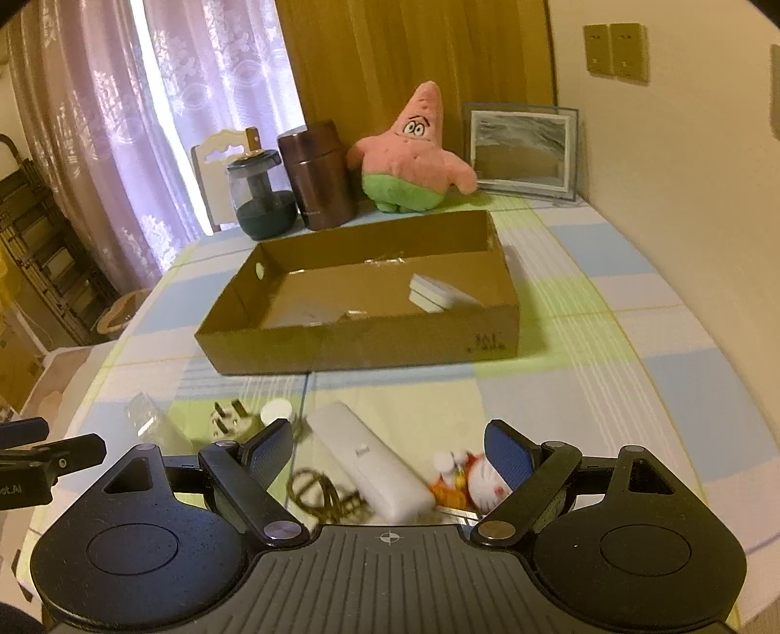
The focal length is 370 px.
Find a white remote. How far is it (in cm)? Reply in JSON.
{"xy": [385, 483], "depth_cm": 23.8}
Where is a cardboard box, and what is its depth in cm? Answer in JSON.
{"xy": [329, 305], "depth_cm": 45.8}
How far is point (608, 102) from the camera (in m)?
0.40
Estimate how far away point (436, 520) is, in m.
0.23
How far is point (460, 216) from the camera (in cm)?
45.8
